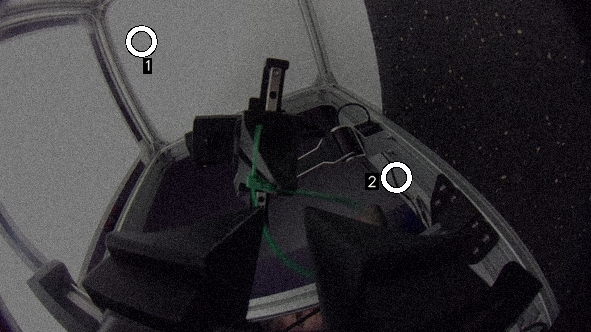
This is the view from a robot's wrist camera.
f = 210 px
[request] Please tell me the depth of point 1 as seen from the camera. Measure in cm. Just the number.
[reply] 55.6
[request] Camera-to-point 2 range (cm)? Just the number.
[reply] 52.5
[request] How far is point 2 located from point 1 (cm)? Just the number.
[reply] 97.4
